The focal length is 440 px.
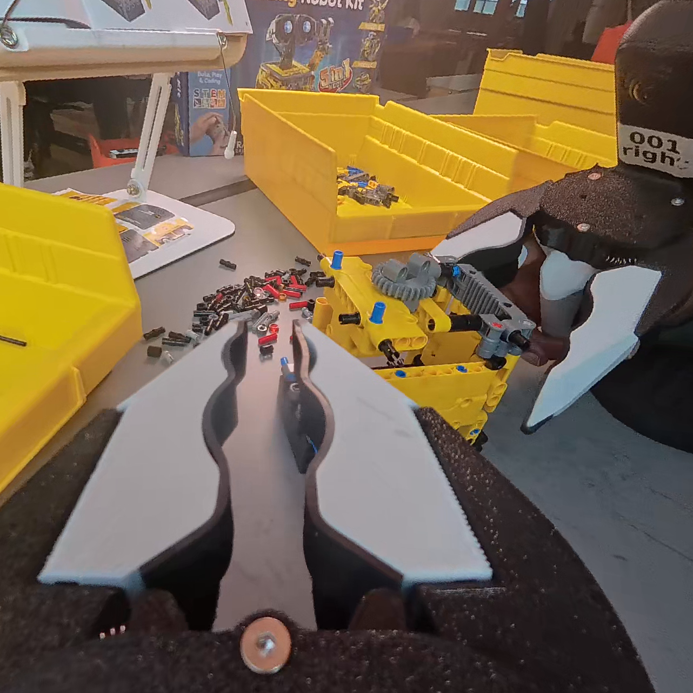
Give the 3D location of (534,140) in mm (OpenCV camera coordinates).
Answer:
(261, -296, 706)

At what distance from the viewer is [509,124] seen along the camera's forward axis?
0.676m

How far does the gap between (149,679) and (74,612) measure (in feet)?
0.054

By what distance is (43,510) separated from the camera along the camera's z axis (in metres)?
0.064

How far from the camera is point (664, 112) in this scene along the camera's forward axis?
235 mm

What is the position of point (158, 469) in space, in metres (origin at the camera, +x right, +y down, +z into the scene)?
(-0.035, 0.023, 0.075)

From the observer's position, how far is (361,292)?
0.677 ft

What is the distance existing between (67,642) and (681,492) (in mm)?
332

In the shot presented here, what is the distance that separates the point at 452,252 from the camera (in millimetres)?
275

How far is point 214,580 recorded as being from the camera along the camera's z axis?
0.072 meters

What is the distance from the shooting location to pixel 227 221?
0.472m

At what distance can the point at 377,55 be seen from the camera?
72.5 cm

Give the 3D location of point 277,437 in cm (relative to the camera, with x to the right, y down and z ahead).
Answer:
(-4.3, 5.4, 25.1)

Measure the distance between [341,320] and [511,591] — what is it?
140mm

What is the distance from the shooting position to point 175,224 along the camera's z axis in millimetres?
434

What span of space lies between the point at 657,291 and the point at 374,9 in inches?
25.81
